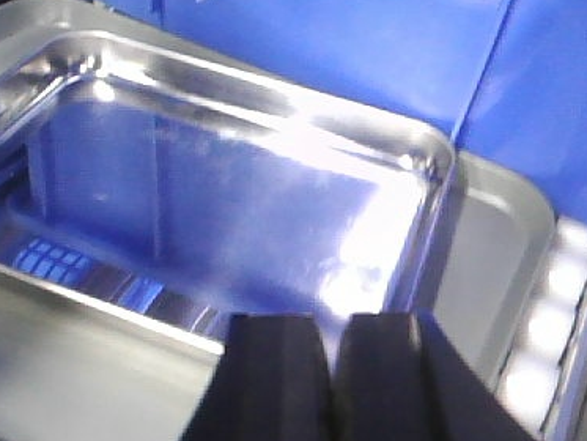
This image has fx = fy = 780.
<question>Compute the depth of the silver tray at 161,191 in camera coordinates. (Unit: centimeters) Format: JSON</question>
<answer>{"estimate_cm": 38.7}</answer>
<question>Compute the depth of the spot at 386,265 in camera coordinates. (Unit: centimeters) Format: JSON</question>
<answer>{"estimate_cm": 36.3}</answer>
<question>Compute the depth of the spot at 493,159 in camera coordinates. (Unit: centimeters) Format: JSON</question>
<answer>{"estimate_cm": 40.6}</answer>
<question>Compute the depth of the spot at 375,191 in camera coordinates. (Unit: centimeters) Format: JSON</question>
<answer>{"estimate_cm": 39.5}</answer>
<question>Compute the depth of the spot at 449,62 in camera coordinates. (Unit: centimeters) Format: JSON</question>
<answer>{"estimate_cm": 38.3}</answer>
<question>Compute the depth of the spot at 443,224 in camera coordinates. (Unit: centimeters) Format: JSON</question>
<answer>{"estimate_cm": 38.5}</answer>
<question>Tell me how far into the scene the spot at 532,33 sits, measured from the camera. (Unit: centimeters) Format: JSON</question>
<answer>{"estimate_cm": 35.0}</answer>
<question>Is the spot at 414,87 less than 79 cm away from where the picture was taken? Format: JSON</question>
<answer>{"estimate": true}</answer>
